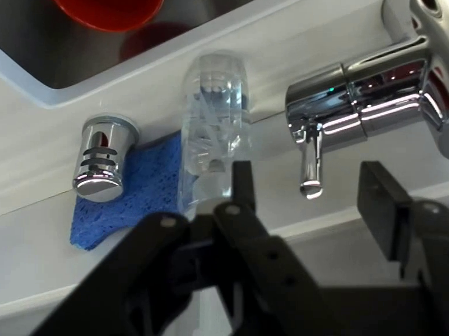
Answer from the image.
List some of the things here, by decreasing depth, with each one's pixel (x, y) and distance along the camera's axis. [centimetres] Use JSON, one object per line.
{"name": "blue sponge", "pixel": [151, 175], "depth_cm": 33.0}
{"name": "clear plastic bottle", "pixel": [216, 129], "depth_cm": 27.2}

